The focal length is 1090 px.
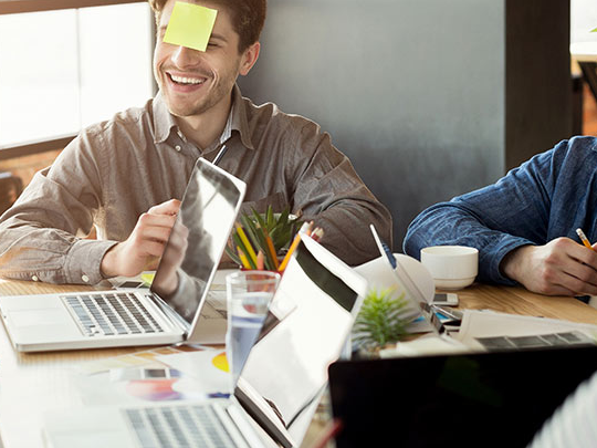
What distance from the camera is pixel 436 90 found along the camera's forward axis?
156 inches

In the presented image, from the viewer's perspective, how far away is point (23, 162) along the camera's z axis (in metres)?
4.02

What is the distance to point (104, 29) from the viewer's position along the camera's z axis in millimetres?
4373

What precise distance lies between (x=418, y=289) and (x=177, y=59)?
3.11 ft

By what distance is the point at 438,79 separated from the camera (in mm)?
3961

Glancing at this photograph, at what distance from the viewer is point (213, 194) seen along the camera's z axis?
1.91 meters

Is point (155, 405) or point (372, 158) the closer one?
point (155, 405)

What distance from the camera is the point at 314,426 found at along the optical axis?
1404 mm

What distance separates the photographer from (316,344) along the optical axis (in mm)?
1334

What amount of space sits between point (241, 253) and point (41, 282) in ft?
1.96

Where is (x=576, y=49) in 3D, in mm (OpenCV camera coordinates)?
(1520, -955, 5913)

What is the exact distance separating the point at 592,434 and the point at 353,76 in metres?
3.66

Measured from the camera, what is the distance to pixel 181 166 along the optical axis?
99.2 inches

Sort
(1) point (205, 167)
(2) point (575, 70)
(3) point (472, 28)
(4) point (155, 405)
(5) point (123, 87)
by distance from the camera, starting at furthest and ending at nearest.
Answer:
(2) point (575, 70) → (5) point (123, 87) → (3) point (472, 28) → (1) point (205, 167) → (4) point (155, 405)

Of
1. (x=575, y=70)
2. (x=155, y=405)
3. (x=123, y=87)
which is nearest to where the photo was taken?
(x=155, y=405)

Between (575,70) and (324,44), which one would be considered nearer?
(324,44)

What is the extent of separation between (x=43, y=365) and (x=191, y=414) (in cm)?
38

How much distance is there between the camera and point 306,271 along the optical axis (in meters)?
1.46

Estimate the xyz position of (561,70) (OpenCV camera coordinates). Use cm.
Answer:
(97, -57, 398)

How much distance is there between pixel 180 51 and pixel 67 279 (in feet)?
1.96

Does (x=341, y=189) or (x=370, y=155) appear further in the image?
(x=370, y=155)

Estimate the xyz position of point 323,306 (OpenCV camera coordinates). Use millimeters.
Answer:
(31, 104, 1362)

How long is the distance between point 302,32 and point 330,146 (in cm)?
191
